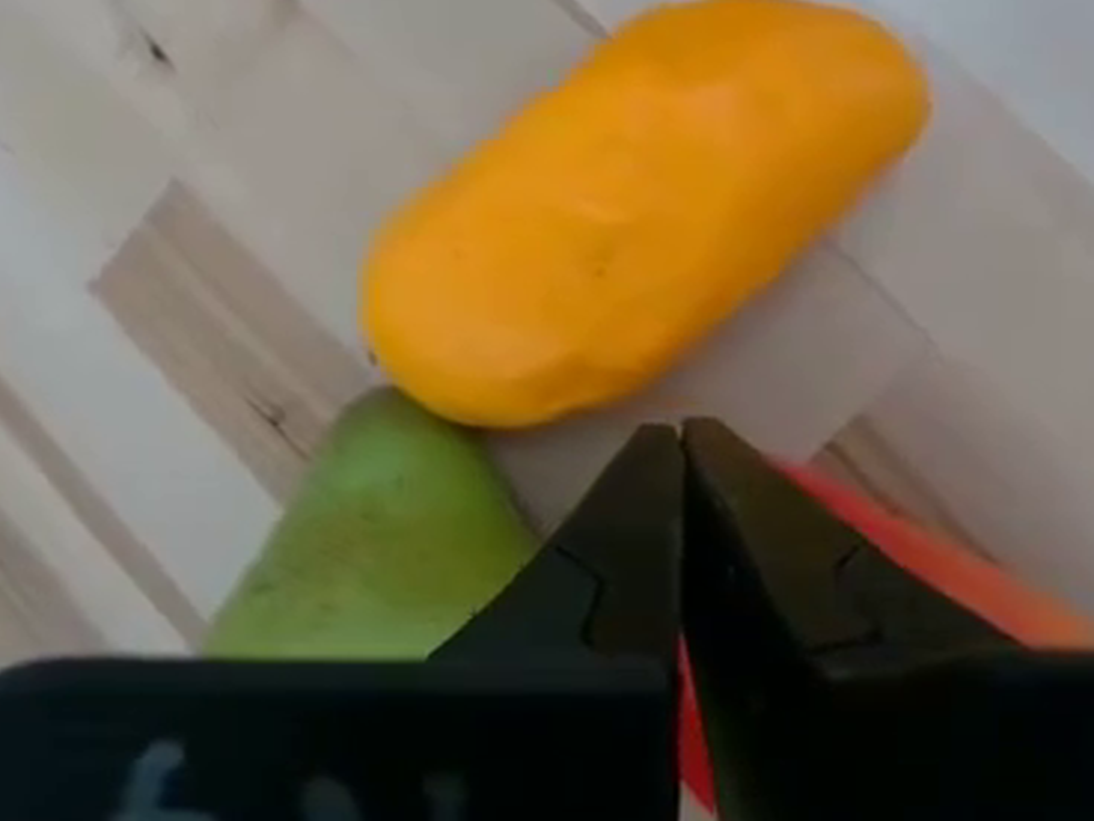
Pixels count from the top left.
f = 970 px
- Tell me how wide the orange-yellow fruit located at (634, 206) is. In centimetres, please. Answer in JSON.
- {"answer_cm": 4.9}
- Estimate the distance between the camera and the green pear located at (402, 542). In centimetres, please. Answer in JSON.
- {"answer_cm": 17.2}
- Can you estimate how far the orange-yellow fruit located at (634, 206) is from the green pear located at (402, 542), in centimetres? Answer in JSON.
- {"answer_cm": 7.2}
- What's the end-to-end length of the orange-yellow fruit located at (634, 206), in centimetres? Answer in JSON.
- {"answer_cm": 10.5}
